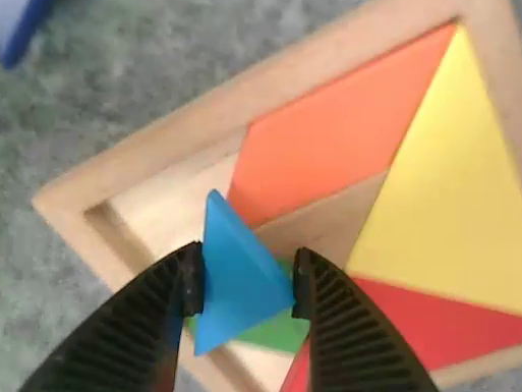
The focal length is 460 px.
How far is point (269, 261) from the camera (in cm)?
11.4
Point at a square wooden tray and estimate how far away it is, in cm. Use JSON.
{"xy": [224, 117], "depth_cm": 11.4}
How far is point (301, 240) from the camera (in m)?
0.131
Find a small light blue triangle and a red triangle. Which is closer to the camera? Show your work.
Small light blue triangle: at (234, 275), depth ≈ 11.6 cm
Red triangle: at (427, 326), depth ≈ 14.0 cm
Comparison: 11.6 < 14.0
Closer: small light blue triangle
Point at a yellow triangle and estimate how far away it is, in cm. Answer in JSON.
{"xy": [458, 219], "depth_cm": 12.4}
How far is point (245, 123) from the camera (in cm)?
11.5
